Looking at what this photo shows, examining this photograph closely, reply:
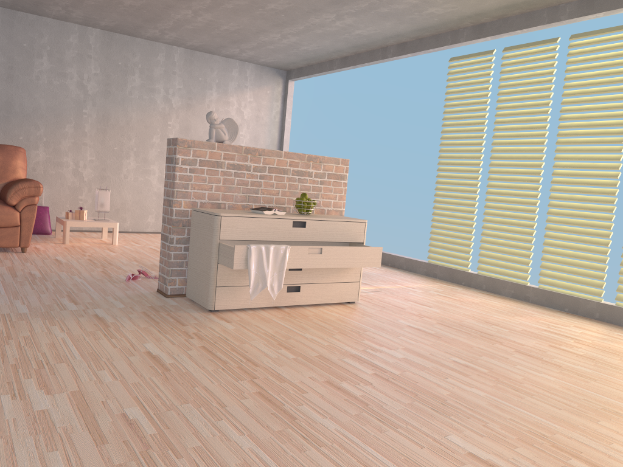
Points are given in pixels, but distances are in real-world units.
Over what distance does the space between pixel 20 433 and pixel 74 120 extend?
5.59 m

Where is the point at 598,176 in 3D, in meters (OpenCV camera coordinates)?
(2.20, -0.44, 4.14)

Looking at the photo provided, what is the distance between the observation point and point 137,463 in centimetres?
153

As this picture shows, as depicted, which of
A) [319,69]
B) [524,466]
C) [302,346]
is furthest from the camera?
[319,69]

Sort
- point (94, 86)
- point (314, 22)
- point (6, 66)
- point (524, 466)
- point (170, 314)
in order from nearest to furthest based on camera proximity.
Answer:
point (524, 466), point (170, 314), point (314, 22), point (6, 66), point (94, 86)

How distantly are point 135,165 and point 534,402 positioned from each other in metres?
5.88

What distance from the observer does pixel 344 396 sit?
216 cm

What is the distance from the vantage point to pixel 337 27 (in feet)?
18.3

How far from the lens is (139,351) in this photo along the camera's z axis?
2483mm

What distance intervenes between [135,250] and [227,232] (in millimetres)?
2606

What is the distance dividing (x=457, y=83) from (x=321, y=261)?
113 inches

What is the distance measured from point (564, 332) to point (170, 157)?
2880 mm

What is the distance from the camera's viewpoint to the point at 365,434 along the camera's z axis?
1.84 meters

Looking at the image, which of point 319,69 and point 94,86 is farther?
point 319,69

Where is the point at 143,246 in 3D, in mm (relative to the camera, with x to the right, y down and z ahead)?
(-1829, 143, 5889)

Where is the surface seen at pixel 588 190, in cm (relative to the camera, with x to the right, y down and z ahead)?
(216, -34, 422)

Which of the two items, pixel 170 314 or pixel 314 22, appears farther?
pixel 314 22

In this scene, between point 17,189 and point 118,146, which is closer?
point 17,189

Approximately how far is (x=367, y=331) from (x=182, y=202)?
4.83 feet

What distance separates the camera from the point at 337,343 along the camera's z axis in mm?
2888

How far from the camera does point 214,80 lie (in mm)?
7395

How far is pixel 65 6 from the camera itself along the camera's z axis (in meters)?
5.69

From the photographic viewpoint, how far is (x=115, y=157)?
6804mm
